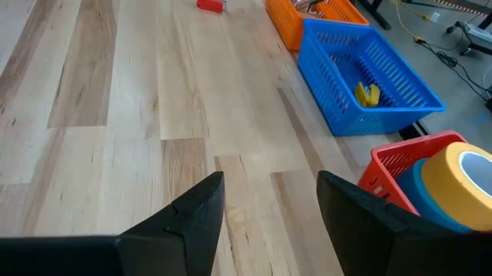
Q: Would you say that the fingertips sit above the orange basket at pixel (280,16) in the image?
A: no
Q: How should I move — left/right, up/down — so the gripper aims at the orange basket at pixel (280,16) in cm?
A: 3.2 cm to the right and 9.5 cm up
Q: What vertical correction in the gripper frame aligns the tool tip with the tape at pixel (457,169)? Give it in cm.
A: 2.6 cm down
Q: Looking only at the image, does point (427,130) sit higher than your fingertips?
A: yes
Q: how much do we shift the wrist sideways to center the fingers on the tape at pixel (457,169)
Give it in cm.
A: 13.3 cm to the right
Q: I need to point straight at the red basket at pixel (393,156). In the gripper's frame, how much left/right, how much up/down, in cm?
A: 11.1 cm to the right and 3.3 cm down
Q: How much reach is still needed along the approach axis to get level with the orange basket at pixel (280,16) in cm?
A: 30.5 cm
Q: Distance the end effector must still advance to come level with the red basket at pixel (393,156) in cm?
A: 9.6 cm
